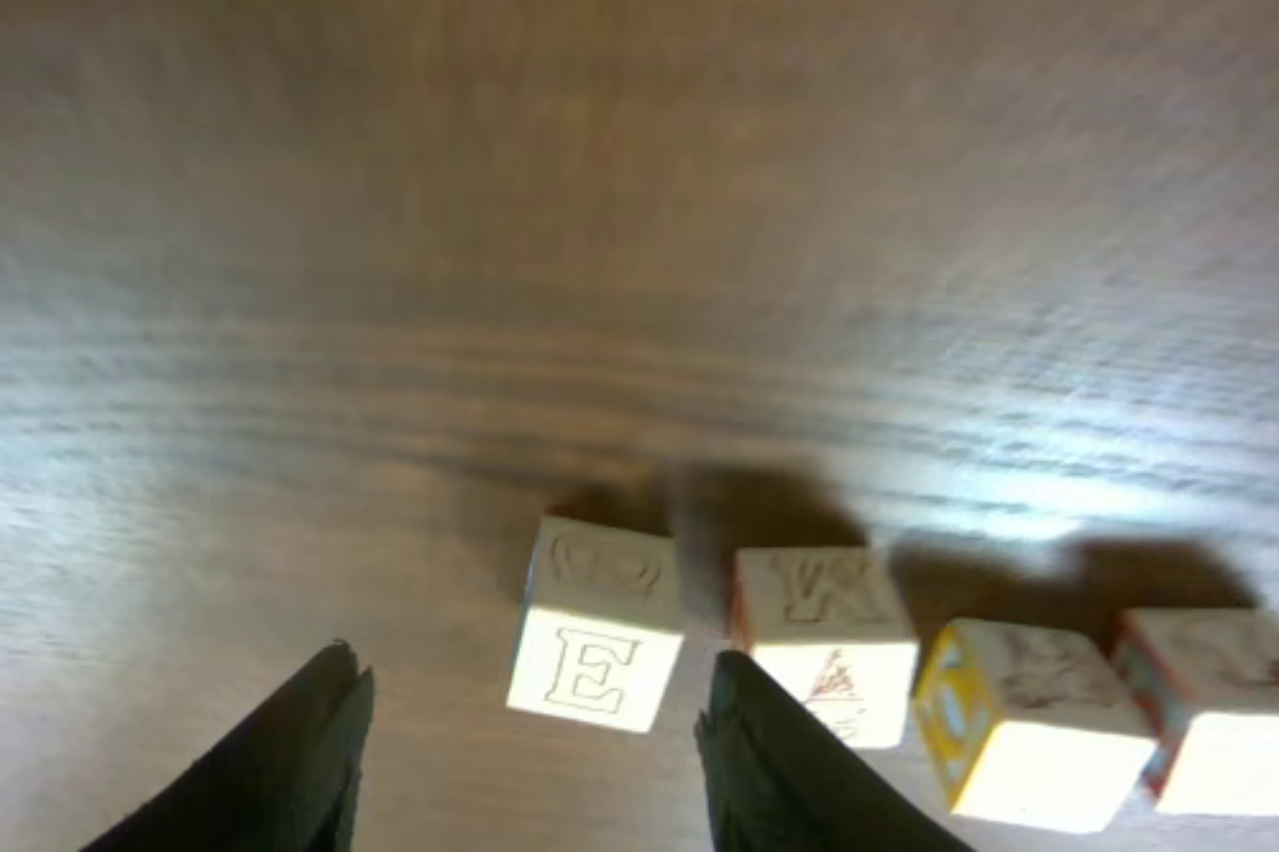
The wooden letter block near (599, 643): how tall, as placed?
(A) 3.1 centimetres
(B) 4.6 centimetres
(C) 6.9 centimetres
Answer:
A
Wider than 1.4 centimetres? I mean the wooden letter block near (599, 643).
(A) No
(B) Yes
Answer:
B
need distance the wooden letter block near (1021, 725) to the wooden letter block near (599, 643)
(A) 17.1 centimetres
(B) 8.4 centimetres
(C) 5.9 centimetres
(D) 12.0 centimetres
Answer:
B
